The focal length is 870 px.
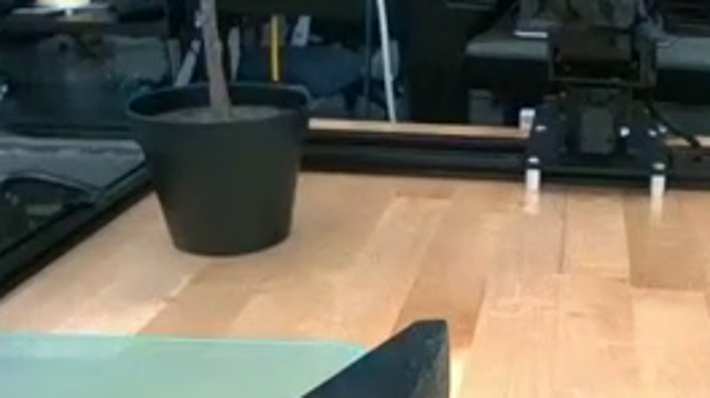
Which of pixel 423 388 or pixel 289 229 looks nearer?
pixel 423 388

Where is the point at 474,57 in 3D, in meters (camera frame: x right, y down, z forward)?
(0.153, -0.179, 1.100)

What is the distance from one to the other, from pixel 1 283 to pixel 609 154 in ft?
1.535

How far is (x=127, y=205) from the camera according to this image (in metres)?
0.722

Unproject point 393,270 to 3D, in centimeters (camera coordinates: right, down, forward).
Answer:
(2.8, 4.8, 59.4)

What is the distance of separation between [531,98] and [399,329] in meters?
0.646

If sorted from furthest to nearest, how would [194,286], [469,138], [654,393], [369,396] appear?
[469,138] → [194,286] → [654,393] → [369,396]

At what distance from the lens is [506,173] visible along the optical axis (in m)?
0.769

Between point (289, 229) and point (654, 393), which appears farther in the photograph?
point (289, 229)

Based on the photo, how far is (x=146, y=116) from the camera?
0.648 m

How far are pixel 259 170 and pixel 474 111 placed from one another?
572 millimetres

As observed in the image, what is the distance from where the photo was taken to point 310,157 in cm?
80.9

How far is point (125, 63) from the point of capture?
11.974 ft

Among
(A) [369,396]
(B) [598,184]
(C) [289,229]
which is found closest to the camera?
(A) [369,396]

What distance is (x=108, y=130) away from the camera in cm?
373.9

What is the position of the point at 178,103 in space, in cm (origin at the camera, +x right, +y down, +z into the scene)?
(-12.1, -6.8, 66.3)

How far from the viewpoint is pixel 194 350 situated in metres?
0.361

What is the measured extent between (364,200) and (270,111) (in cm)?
11.5

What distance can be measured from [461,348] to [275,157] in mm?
201

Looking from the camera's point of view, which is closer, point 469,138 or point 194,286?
point 194,286

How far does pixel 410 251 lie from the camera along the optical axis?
2.043ft

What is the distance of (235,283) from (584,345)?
0.229 meters

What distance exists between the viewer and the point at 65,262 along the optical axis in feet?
2.059
